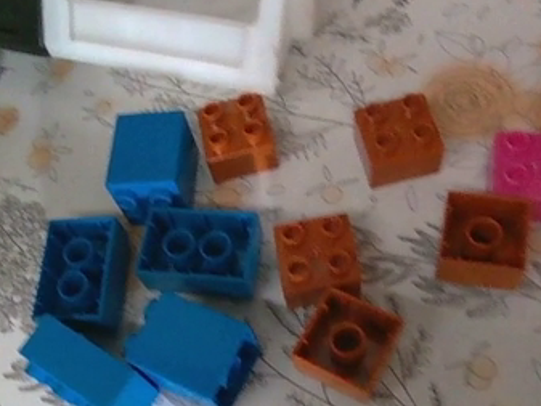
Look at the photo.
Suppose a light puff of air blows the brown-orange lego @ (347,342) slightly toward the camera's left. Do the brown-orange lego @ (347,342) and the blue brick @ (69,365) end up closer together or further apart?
closer together
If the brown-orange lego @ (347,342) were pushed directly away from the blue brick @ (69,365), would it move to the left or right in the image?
right
